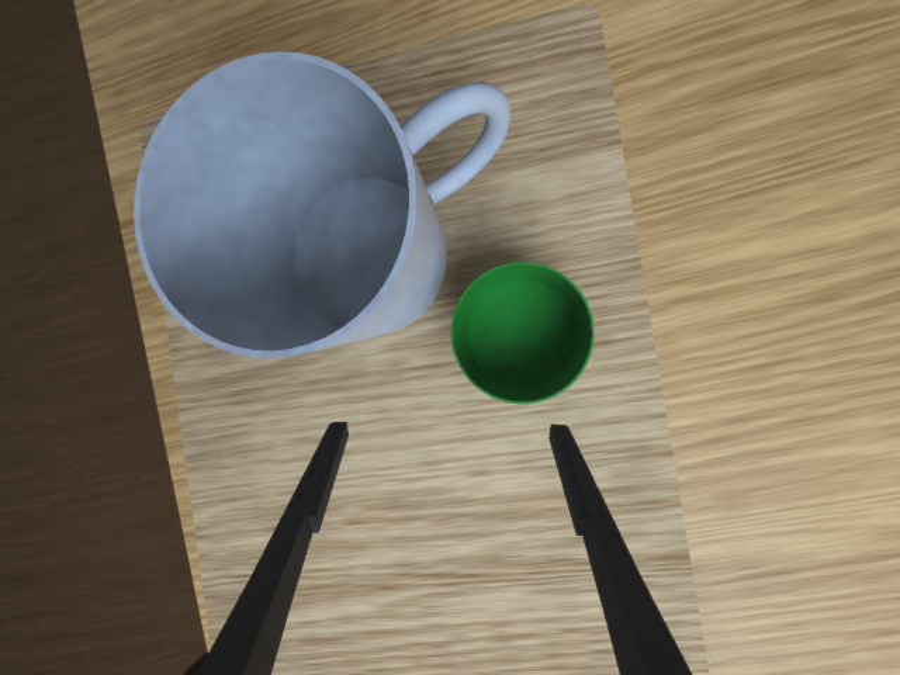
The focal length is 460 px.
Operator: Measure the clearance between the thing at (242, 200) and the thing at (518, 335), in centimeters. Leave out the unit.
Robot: 1.5
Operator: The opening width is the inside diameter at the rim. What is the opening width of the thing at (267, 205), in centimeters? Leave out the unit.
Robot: 9.5
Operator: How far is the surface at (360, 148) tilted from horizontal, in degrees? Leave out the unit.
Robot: 86
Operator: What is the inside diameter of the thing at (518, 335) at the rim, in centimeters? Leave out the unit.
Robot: 5.7
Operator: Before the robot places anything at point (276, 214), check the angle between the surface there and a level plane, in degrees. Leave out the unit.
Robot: 86
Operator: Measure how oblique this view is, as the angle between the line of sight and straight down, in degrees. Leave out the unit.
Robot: 9
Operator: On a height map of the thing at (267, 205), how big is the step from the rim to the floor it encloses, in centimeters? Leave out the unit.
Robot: 9.4
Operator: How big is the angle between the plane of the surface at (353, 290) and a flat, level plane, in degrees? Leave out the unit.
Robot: 0
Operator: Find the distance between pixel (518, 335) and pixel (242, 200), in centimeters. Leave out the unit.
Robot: 14.1
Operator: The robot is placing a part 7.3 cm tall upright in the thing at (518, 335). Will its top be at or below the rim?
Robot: No.
